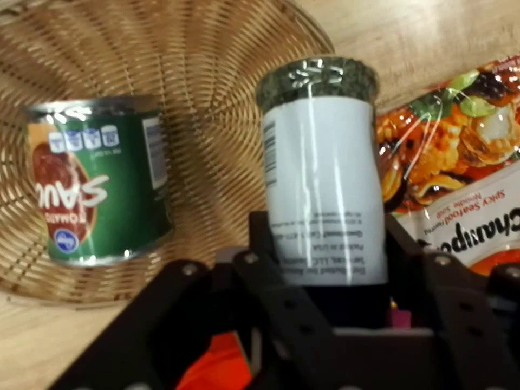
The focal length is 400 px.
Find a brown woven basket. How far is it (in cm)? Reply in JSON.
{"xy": [213, 59], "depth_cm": 23.4}
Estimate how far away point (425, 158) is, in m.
0.223
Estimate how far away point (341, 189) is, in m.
0.132
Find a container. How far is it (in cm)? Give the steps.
Position in the image: (324, 162)
Edge pixels: (266, 198), (381, 190)
Apparent span = √((381 − 266)² + (198 − 190)²) = 115 px
Physical span ≈ 4.1 cm
Distance = focal length × physical span / apparent span = 400 × 4.1 / 115 = 14.3 cm
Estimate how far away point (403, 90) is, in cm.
25.5
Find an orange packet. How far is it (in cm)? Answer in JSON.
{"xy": [494, 147], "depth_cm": 22.7}
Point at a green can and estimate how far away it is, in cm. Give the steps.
Position in the image: (125, 206)
Edge pixels: (90, 99), (111, 265)
Apparent span = √((111 − 90)² + (265 − 99)²) = 167 px
Physical span ≈ 7.3 cm
Distance = focal length × physical span / apparent span = 400 × 7.3 / 167 = 17.5 cm
